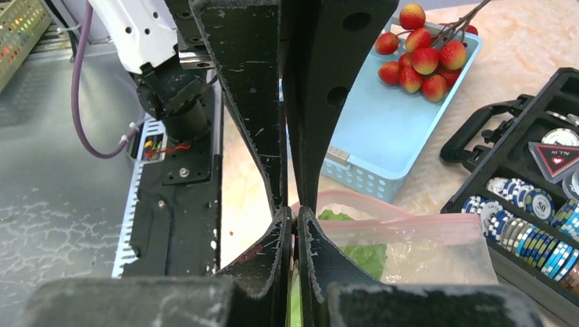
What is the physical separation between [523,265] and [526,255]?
0.01 metres

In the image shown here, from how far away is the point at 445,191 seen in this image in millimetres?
432

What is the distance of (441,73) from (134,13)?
421mm

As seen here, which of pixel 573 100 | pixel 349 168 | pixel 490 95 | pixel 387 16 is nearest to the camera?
pixel 387 16

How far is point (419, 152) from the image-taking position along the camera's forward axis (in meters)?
0.37

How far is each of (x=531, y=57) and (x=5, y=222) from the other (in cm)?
85.9

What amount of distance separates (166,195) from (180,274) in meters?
0.12

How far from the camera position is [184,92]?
1.420 feet

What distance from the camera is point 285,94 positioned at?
129 mm

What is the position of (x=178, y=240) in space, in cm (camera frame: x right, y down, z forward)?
(-14.1, 9.9, 43.6)

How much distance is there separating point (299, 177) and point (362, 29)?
2.81 inches

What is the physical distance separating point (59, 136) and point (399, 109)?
556mm

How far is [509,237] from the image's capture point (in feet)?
1.07

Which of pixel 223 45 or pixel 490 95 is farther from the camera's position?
pixel 490 95

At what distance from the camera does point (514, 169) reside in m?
0.38

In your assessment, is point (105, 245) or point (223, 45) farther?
point (105, 245)

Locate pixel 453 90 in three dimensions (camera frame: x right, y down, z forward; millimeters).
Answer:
(211, -94, 423)

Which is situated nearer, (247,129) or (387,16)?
(387,16)

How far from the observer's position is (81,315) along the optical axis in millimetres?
32

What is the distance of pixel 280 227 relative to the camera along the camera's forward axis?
116 mm

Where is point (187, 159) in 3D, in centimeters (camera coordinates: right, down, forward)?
(-14.9, -0.6, 50.5)

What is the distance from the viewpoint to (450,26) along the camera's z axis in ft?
1.60

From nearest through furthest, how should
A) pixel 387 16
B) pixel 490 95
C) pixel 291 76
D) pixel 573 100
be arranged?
pixel 387 16, pixel 291 76, pixel 573 100, pixel 490 95
